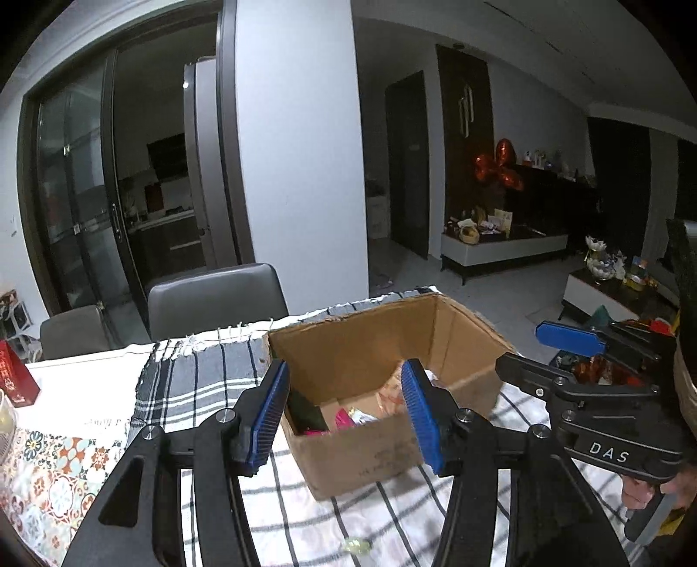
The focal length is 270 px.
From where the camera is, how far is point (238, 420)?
7.6cm

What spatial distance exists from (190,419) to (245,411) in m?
0.362

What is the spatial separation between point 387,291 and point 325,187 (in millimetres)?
812

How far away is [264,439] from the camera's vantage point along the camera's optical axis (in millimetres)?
78

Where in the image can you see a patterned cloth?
[52,471]

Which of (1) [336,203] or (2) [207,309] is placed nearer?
(2) [207,309]

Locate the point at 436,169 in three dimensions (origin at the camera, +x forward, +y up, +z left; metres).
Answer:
(2.240, 1.209, -0.869)

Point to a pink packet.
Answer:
(345, 421)

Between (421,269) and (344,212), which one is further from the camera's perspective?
(421,269)

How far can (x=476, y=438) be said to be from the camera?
0.066m

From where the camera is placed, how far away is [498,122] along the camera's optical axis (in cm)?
197.8

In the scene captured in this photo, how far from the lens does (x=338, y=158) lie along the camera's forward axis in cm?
116.3

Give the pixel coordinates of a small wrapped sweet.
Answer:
(357, 544)

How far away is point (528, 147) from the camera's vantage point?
2168mm

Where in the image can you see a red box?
(13,379)

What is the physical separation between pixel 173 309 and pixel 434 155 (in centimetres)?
250.2

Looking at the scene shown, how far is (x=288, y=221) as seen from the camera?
123.3 centimetres

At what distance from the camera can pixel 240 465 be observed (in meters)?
0.063

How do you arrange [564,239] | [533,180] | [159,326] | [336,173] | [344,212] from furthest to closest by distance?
[564,239] → [533,180] → [344,212] → [336,173] → [159,326]

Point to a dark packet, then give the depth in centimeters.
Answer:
(307,412), 31.3 centimeters

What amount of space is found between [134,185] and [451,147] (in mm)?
3742

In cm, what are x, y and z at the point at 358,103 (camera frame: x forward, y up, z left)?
(105.6, 93.7, -6.5)

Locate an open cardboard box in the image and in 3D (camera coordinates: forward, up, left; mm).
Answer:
(361,453), at (197, -131, -14)
